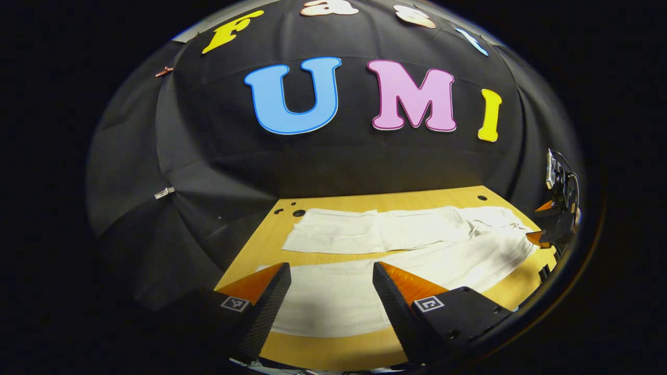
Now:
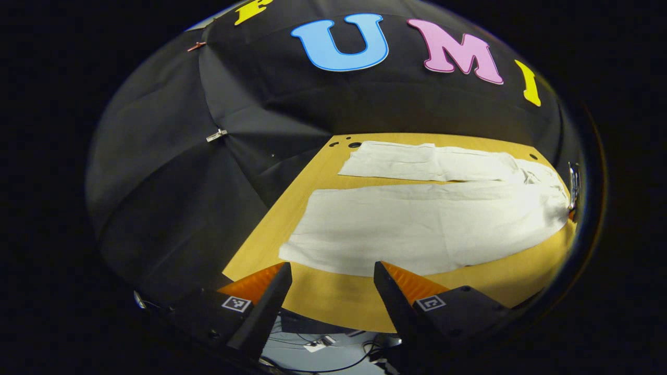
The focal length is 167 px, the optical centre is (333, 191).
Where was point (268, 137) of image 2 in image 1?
[214, 198]
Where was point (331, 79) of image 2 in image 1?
[277, 141]
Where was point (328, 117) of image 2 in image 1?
[273, 181]
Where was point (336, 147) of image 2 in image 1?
[280, 214]
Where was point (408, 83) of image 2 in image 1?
[353, 146]
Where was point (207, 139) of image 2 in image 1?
[156, 196]
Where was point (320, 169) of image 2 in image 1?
[264, 241]
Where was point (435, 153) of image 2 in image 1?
[377, 221]
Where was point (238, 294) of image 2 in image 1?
on the gripper
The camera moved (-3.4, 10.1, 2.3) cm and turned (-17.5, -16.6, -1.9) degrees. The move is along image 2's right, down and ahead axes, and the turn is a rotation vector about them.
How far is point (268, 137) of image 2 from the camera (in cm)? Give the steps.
Match in image 1: (214, 198)
Lens distortion: too large to triangulate
Depth ≈ 71.9 cm
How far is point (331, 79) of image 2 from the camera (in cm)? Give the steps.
Match in image 1: (277, 141)
Lens distortion: too large to triangulate
Depth ≈ 50.1 cm
